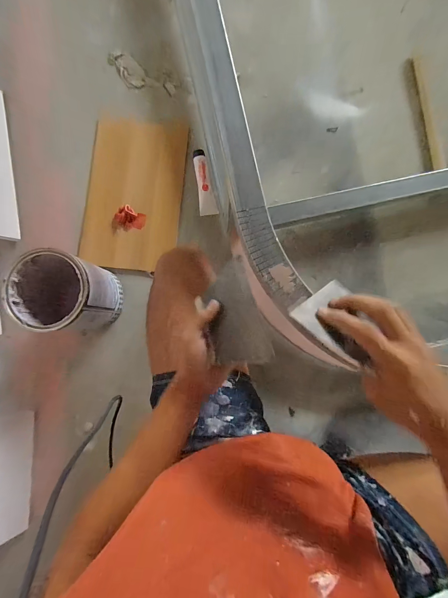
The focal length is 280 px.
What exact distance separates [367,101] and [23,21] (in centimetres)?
104.4

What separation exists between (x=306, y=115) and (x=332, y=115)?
0.234 feet

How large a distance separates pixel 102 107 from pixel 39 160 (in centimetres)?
22.8

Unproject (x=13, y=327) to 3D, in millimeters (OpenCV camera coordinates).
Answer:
(-536, 73, 711)

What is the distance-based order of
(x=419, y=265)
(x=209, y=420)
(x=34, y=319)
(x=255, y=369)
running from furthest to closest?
(x=419, y=265)
(x=255, y=369)
(x=34, y=319)
(x=209, y=420)

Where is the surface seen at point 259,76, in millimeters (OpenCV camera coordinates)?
(111, -685, 859)

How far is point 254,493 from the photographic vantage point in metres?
0.340

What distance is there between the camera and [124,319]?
0.745 m

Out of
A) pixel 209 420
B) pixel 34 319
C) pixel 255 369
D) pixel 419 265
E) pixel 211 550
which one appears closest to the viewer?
pixel 211 550

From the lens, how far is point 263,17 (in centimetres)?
78.0

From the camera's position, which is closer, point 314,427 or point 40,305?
point 40,305

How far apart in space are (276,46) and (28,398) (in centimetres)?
119.3

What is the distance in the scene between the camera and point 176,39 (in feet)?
2.665

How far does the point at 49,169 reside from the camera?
759mm

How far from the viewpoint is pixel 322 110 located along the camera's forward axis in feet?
2.601

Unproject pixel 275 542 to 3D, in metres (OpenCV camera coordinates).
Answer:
(0.053, 0.250, 0.287)

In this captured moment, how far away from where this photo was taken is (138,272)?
75.1cm

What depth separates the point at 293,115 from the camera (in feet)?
2.631

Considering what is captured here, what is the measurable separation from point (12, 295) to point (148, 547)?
20.04 inches

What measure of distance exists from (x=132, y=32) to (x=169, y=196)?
1.714 ft

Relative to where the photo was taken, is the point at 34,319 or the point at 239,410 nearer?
the point at 239,410

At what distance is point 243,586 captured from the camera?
232 mm

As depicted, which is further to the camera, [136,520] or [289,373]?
[289,373]
